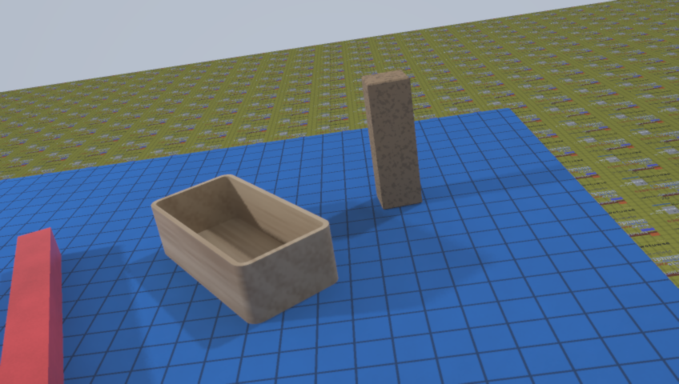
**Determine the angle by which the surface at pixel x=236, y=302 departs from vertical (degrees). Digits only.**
0

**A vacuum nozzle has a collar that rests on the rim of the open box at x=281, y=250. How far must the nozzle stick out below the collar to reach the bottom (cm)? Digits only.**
2.7

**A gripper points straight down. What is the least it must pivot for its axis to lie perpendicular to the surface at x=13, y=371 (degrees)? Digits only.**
0

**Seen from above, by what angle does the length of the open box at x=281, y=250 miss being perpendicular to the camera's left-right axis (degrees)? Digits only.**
34

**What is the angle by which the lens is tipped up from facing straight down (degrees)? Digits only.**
66

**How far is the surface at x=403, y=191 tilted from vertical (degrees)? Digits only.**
0

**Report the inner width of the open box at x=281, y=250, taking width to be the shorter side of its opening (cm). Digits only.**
4.5

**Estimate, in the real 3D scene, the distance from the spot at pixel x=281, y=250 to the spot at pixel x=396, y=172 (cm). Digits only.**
10.3

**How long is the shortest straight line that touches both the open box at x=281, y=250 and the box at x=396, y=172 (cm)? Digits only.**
5.9

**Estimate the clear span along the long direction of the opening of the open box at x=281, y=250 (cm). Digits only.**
9.9

